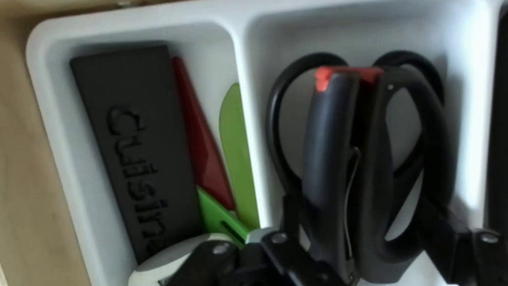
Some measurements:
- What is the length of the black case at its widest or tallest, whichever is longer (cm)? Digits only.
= 10.4
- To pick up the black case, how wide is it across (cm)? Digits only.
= 4.4
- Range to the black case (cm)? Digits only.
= 18.6
